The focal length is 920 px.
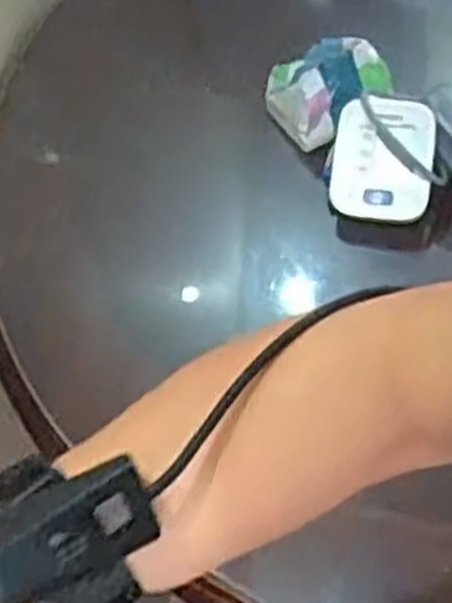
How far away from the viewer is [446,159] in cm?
91.7

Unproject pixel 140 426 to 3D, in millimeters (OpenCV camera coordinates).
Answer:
(-35, 51, 399)

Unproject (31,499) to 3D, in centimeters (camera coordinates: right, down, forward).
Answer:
(-6.9, 6.9, 34.4)

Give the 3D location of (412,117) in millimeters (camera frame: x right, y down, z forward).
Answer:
(196, -192, 936)

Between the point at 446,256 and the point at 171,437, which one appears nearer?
the point at 171,437

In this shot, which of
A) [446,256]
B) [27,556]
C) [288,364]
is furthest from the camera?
[446,256]

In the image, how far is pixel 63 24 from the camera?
1.35 m

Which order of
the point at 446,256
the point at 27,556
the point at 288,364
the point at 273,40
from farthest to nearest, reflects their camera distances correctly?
the point at 273,40 > the point at 446,256 > the point at 288,364 > the point at 27,556

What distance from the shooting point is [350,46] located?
98.2 centimetres

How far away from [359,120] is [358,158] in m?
0.04

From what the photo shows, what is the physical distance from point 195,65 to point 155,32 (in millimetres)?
86

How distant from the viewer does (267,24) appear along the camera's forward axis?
53.39 inches

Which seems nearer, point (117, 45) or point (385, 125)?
point (385, 125)

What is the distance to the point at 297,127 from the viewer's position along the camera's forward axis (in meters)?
1.01

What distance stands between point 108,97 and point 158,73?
0.09 m

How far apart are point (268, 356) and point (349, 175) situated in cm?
57.8

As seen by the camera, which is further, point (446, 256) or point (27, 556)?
point (446, 256)

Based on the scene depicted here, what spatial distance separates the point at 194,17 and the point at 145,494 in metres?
1.12

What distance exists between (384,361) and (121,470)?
4.40 inches

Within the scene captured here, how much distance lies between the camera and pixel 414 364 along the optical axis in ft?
1.23

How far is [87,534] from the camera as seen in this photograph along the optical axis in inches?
13.29

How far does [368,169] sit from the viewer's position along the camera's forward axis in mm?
930

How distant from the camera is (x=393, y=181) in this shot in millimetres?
924
